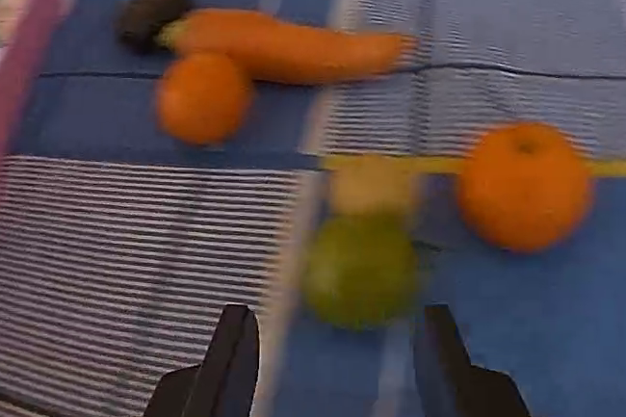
From the camera's view, which side of the carrot should you push, right or left, to slide it away from the dark fruit at (154, 11)?

Left

To crop this photo so the small yellow fruit at (371, 185) is cut out but the tangerine at (204, 96) stays in, which side should be trimmed: left or right?

Right

A gripper sweeps horizontally across the image from the left edge to the right edge. Which does it pass first, the carrot or the dark fruit at (154, 11)?

The dark fruit

A lid slides in horizontally and hides the green fruit at (360, 269) only after hiding the tangerine at (204, 96). From which side of the image does it enter: right or left?

Left

In a camera coordinate system whose z axis points into the scene, would the dark fruit at (154, 11) sit at a lower z than the green fruit at (360, 269)?

No

